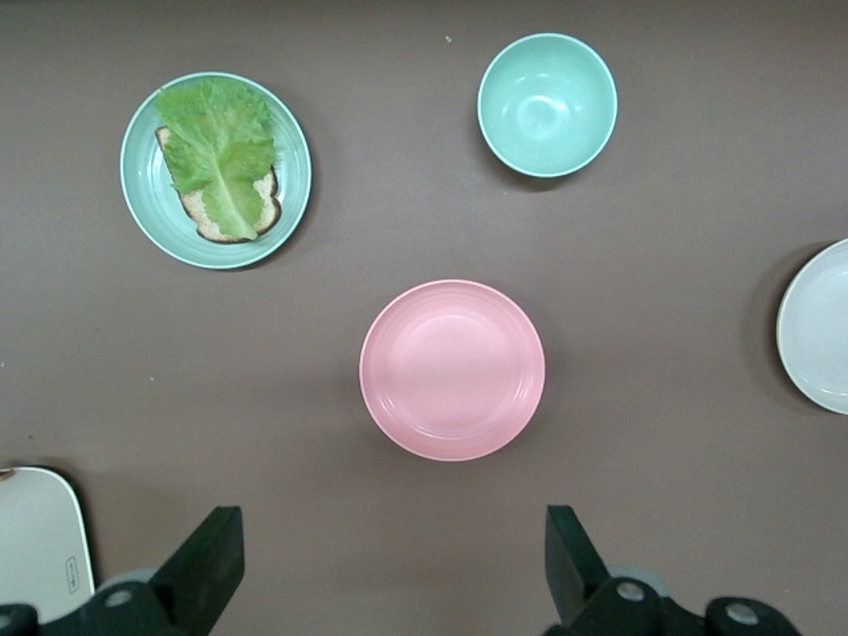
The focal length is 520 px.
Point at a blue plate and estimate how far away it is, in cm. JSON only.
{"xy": [151, 198], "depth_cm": 55.1}
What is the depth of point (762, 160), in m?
0.543
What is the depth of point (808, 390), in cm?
54.4
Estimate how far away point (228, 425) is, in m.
0.585
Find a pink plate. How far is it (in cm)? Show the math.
Position in the image: (452, 363)
Edges: (359, 370), (543, 370)
Span in the image = 543 - 359 = 184 px
Real span ≈ 19.7 cm
Distance = focal length · real span / span in the image = 520 · 19.7 / 184 = 55.7 cm
